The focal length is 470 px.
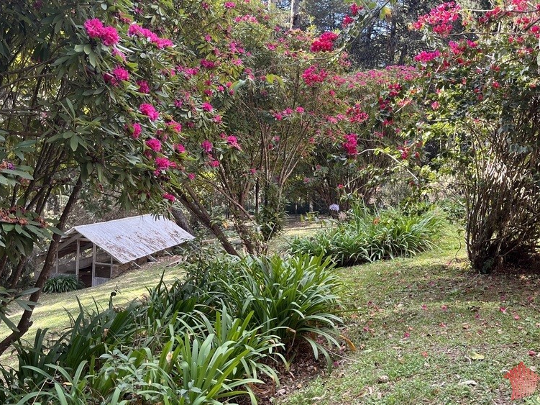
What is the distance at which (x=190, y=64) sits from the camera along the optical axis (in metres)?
4.75

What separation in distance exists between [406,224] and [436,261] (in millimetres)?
1220

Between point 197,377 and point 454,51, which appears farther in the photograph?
point 454,51

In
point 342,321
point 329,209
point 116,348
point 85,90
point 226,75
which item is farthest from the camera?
point 329,209

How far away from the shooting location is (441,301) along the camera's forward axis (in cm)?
437

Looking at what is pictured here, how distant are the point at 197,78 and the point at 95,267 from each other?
9175 millimetres

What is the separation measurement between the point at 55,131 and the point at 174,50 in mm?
1113

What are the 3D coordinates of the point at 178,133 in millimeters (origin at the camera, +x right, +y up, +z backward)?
(-635, 483, -3330)

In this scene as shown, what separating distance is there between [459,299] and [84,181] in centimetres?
342

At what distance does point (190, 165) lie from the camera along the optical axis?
476cm

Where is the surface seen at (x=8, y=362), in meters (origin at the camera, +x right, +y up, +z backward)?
(-2.74, -1.68, -5.14)

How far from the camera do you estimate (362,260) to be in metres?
7.04

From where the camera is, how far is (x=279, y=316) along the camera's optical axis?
385 centimetres

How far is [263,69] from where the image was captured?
680 cm

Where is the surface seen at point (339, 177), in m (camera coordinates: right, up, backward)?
(1.86, 0.67, -12.38)

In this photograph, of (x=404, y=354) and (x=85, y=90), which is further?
(x=404, y=354)

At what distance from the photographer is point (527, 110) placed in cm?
418

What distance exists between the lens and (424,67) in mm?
4399

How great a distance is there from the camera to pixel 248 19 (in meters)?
6.51

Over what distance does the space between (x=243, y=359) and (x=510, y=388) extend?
1.64m

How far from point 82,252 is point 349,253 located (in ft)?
29.0

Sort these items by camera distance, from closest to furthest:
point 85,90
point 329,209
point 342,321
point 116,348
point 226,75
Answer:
point 85,90 < point 116,348 < point 342,321 < point 226,75 < point 329,209

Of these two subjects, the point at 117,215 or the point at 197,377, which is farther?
the point at 117,215
